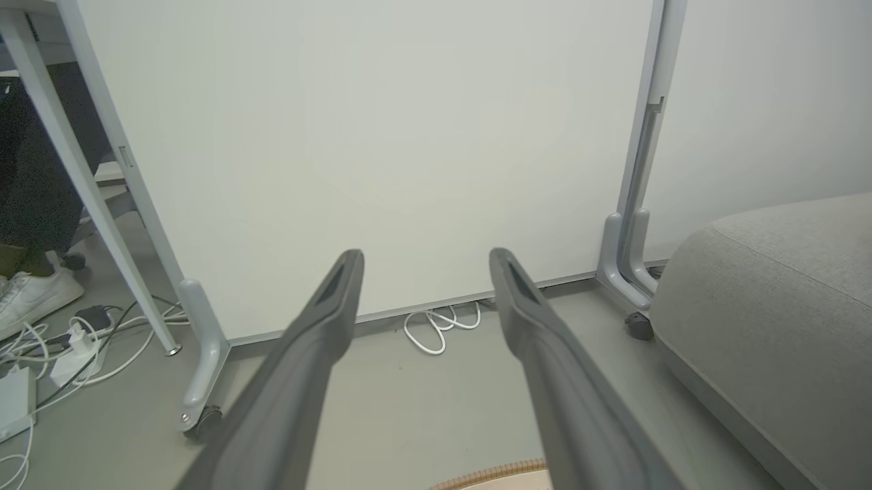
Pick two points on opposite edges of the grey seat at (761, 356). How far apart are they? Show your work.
Physical size ≈ 38.0 cm
Opposite edges: (761, 209), (761, 463)
Size in the image = 463 - 209 = 254 px
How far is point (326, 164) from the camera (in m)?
0.612
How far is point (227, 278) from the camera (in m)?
0.665
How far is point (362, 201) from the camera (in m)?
0.657
